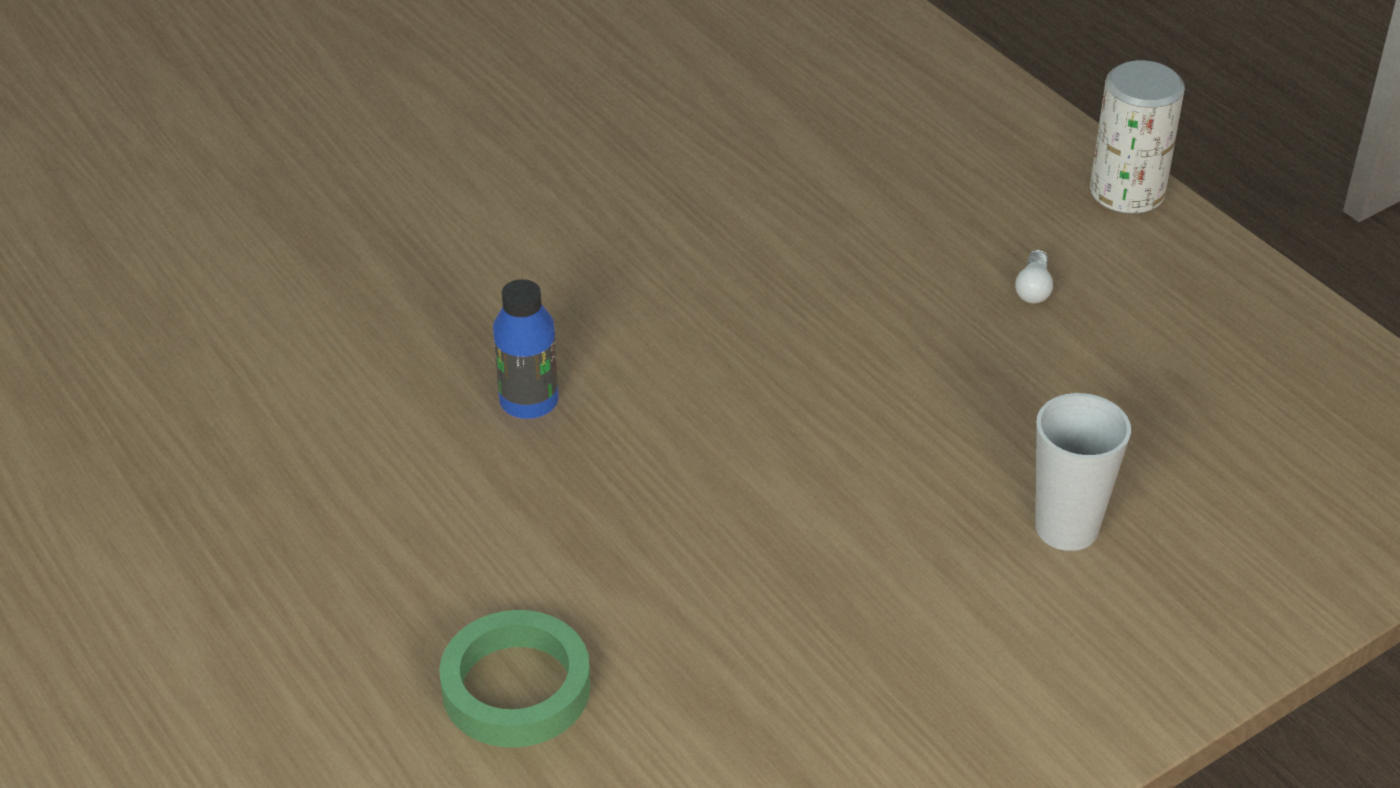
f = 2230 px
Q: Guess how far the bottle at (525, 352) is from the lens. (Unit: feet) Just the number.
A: 5.6
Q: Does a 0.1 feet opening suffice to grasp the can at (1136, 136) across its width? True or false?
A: false
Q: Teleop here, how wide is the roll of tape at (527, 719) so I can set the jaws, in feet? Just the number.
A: 0.3
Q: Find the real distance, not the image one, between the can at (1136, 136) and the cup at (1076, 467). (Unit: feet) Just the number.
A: 1.4
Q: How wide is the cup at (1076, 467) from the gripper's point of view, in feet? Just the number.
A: 0.2
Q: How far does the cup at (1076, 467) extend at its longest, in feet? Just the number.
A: 0.4
